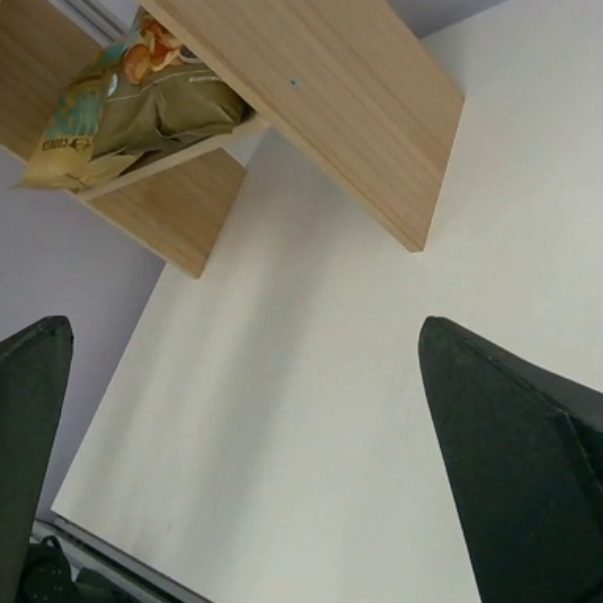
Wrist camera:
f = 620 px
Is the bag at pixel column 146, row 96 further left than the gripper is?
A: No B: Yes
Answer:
B: Yes
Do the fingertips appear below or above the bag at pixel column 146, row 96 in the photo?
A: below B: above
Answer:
A: below
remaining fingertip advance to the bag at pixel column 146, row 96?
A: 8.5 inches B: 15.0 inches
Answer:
B: 15.0 inches
